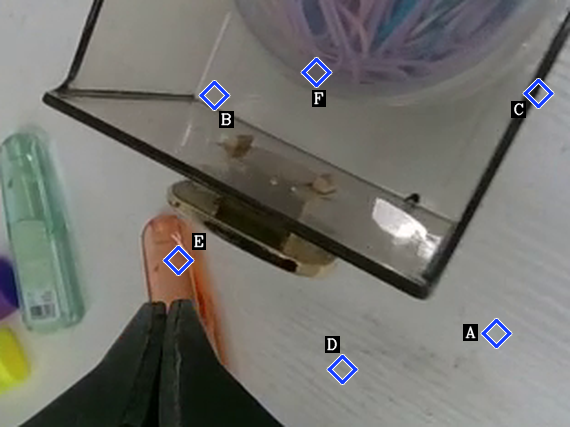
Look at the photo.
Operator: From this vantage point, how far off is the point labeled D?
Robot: Depth: 271 mm.
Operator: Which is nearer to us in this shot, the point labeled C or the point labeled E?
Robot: the point labeled C
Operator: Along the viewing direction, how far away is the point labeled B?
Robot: Around 273 mm.
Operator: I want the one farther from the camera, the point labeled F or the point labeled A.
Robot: The farther one is the point labeled A.
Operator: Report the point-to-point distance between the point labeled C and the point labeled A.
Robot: It's about 80 mm.
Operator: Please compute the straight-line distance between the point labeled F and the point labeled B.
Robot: About 142 mm, straight-line.
